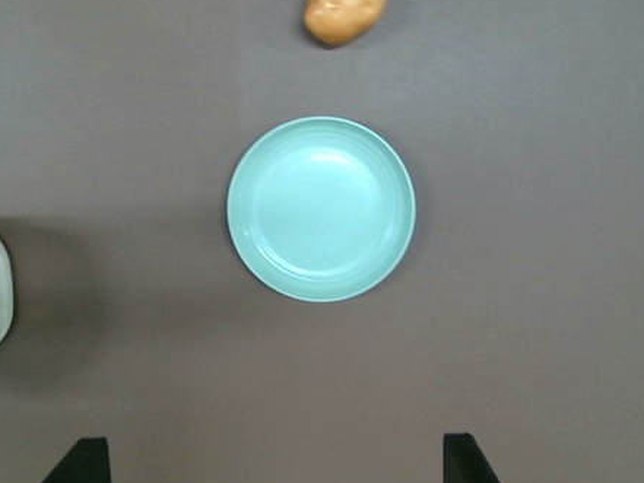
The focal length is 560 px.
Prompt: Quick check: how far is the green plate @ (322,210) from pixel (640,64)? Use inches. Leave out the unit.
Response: 14.8

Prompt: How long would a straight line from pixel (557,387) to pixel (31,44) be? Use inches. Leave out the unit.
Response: 27.6

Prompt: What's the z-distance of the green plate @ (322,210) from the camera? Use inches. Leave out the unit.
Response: 24.2

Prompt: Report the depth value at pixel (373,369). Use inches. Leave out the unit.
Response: 25.9

